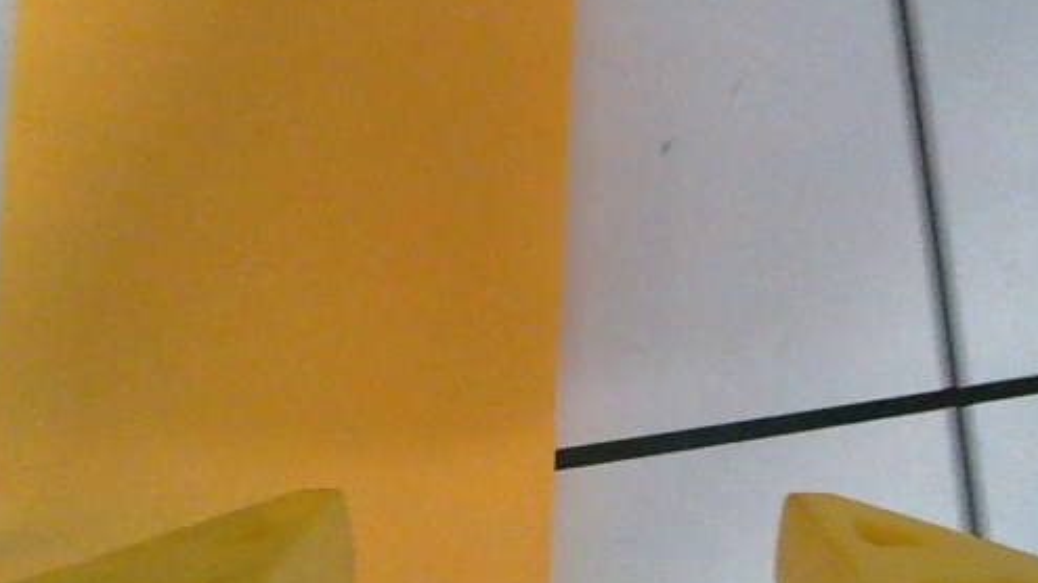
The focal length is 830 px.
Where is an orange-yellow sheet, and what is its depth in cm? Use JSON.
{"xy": [282, 233], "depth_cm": 15.0}
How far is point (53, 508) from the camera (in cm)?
14.1
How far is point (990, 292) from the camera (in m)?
0.172
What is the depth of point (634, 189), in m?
0.161
